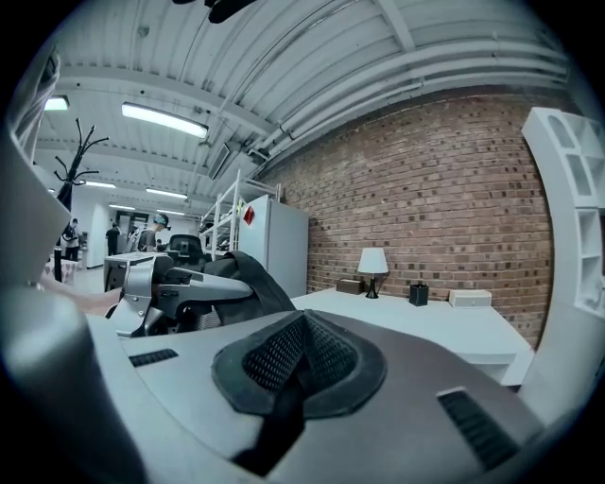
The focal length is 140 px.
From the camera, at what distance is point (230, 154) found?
6.906 feet

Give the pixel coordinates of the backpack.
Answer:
(247,273)

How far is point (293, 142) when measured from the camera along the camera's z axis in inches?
67.08

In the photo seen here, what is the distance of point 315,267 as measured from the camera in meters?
1.51

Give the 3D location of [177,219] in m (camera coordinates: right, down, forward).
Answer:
(-4.879, -0.769, 4.437)

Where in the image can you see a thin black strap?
[280, 406]

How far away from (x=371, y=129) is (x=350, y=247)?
1.22 metres

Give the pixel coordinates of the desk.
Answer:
[425, 327]

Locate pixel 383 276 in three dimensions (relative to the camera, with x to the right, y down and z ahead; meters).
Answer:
(0.631, 0.292, 1.027)

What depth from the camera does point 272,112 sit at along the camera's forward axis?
1.58 meters

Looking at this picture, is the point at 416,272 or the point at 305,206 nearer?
the point at 416,272

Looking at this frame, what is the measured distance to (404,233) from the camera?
37.31 inches

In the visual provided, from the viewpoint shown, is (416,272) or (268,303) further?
(416,272)

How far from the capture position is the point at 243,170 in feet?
8.27

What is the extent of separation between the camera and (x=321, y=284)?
1.43 meters

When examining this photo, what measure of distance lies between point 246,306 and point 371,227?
117.5 centimetres

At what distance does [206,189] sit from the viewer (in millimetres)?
3955

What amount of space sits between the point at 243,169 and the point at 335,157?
1.89 metres

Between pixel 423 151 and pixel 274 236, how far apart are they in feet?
4.68

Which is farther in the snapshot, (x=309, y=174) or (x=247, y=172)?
(x=247, y=172)
